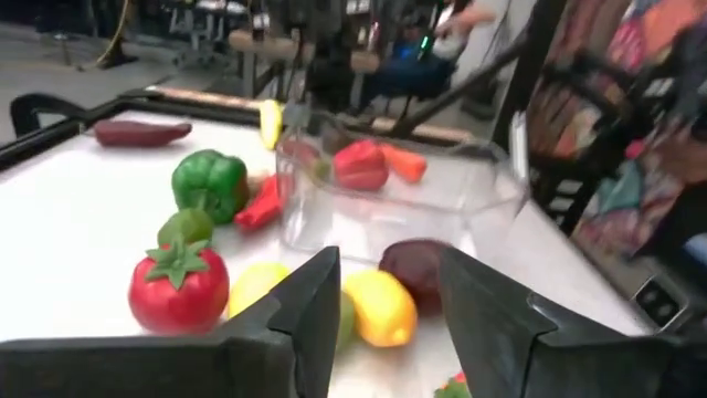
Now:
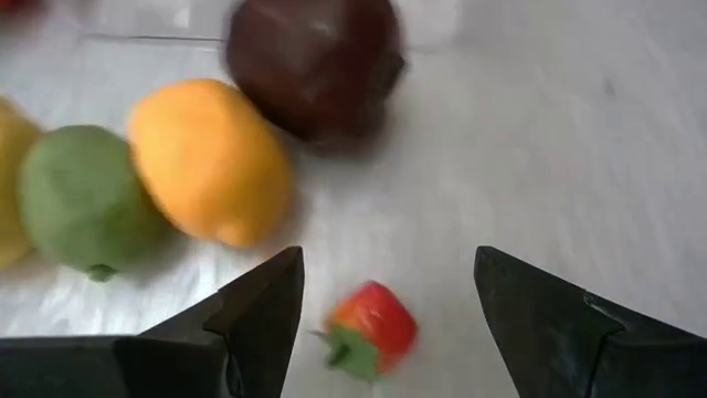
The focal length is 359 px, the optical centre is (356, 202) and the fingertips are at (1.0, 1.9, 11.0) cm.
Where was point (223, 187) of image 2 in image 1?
[398, 314]
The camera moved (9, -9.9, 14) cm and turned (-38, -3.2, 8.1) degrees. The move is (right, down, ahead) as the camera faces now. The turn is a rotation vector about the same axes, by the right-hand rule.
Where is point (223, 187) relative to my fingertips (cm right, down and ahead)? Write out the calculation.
Match in image 1: (398, 314)
Lens distortion: small
With the camera's turn undone = (398, 314) rotated by (38, 3.2, -8.1) degrees = (419, 58)
Shift in x = 419 − 223 = 196 px
Pixels from centre = 419 − 356 = 63 px
Depth = (focal length × move right − pixels from centre × move ahead) ÷ shift = (359 × 9 − 63 × 14) ÷ 196 = (3231 − 882) ÷ 196 = 2349 ÷ 196 = 12.0 cm
Right of the camera = (x − centre x) × depth ÷ focal length = (223 − 356) × 12.0 ÷ 359 = -4.4 cm
Down from the camera = (y − centre y) × depth ÷ focal length = (187 − 202) × 12.0 ÷ 359 = -0.5 cm
From the fingertips = (right, down, depth) − fingertips = (-4.4, -0.5, 12.0) − (1.0, 1.9, 11.0) = (-5.4, -2.4, 1.0) cm
Between the fingers? no
